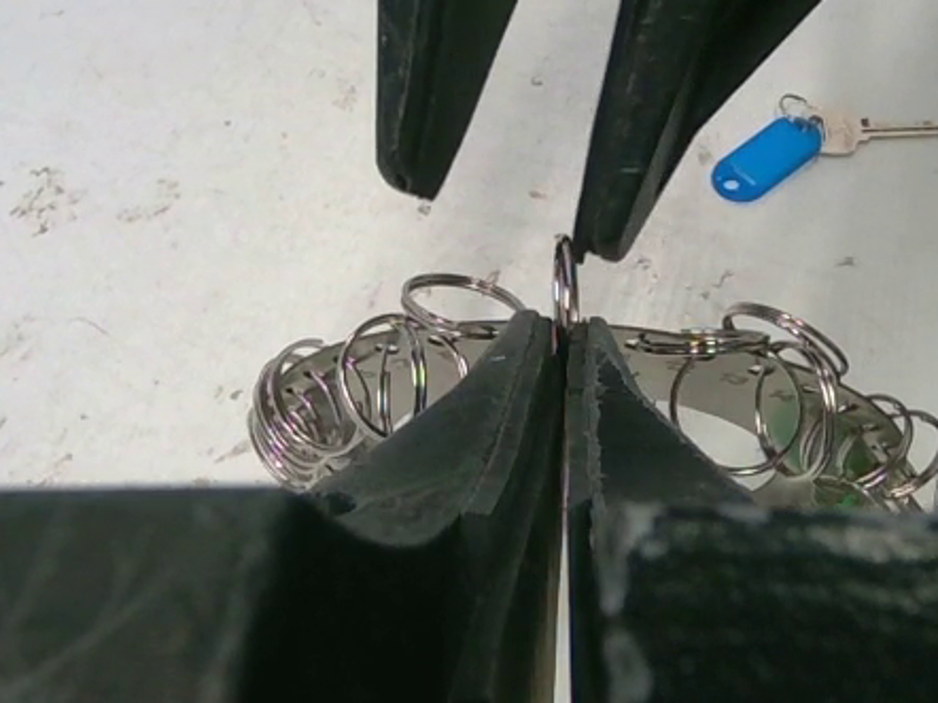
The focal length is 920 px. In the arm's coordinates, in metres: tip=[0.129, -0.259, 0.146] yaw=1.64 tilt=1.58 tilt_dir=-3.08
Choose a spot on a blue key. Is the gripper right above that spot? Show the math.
Blue key: pixel (777, 151)
Going straight down, the gripper lands at: (608, 606)
Gap right in the image ≈ 0.064 m
Gap up in the image ≈ 0.164 m
Image right, in the arm's axes = (cos(yaw), sin(yaw)) = (cos(1.64), sin(1.64)) = (-0.069, 0.998)
Image up, in the arm's axes = (-sin(yaw), cos(yaw)) = (-0.998, -0.069)
Move = gap right · image right + gap up · image up = 0.064 · (-0.069, 0.998) + 0.164 · (-0.998, -0.069) = (-0.168, 0.053) m
Target = tip + move = (0.129, -0.259) + (-0.168, 0.053) = (-0.039, -0.206) m
Distance to move = √((-0.168)² + 0.053²) = 0.176 m
Lined up (within 0.02 m)? 0.176 ≥ 0.02, so no
